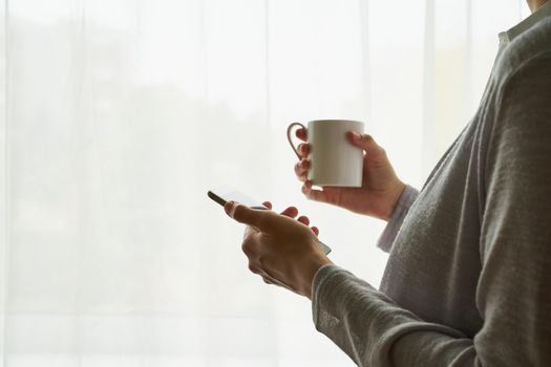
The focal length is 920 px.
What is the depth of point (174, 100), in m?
1.486
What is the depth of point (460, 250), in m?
0.804
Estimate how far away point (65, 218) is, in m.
1.490
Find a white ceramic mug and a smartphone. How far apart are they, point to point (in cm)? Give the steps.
White ceramic mug: pixel (332, 152), depth ≈ 117.7 cm
Smartphone: pixel (246, 201), depth ≈ 108.4 cm
Offset in the image plane ≈ 12.3 cm
Depth offset = 117.7 - 108.4 = 9.3 cm
Total distance = √(offset in the image plane² + depth offset²) = √(12.3² + 9.3²) = 15.4 cm
